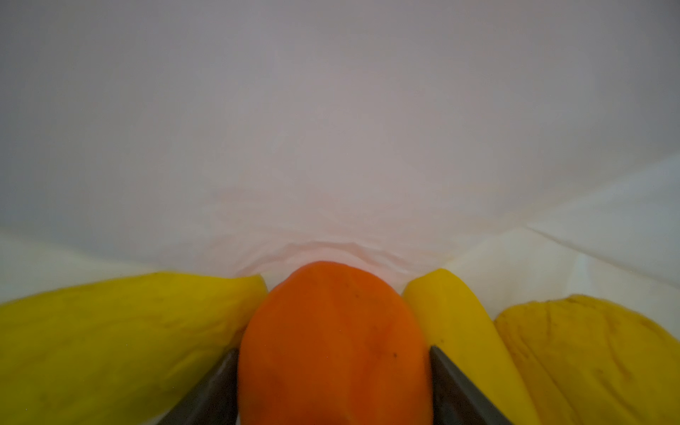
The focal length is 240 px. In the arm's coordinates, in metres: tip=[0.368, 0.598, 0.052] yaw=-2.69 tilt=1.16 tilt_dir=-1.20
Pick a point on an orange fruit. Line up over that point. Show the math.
Orange fruit: at (334, 360)
Where the gripper would land: (330, 361)
Offset right in the picture ≈ -0.003 m
Offset up in the picture ≈ -0.005 m
Picture right, in the arm's axes = (cos(yaw), sin(yaw)) = (cos(-2.69), sin(-2.69)) = (-0.900, -0.436)
Picture up, in the arm's axes = (-sin(yaw), cos(yaw)) = (0.436, -0.900)
Move = offset right * picture right + offset up * picture up = -0.003 * (-0.900, -0.436) + (-0.005) * (0.436, -0.900) = (0.001, 0.006) m
Goal = tip + move = (0.368, 0.598) + (0.001, 0.006) = (0.369, 0.604) m
Length of the move = sqrt(0.001^2 + 0.006^2) = 0.006 m
Lined up before the move (within 0.02 m)? 0.006 < 0.02, so yes
